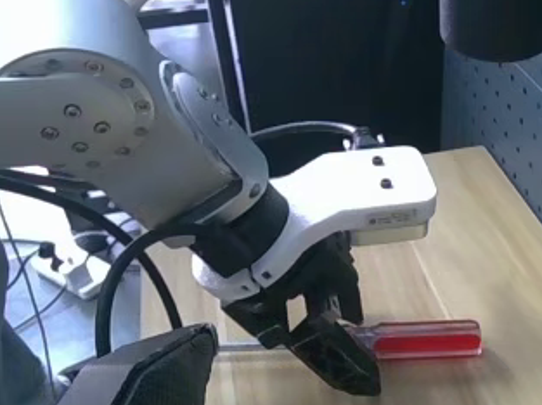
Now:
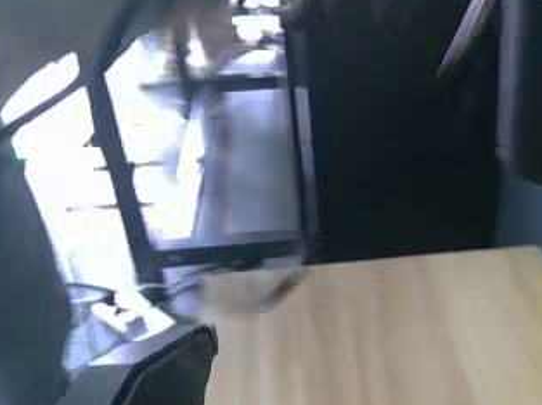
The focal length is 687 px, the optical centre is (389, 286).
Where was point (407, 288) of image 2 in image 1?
hidden
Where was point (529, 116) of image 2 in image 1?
out of view
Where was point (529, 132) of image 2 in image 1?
[470, 4]
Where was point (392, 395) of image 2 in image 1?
hidden
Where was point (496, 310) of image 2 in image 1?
[446, 210]
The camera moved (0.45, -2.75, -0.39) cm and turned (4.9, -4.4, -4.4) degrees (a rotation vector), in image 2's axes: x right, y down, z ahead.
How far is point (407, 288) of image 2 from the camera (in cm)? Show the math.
In image 1: hidden, so can't triangulate
Depth ≈ 56.5 cm
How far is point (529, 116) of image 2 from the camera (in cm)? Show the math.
In image 1: out of view, so can't triangulate
Depth ≈ 33.9 cm
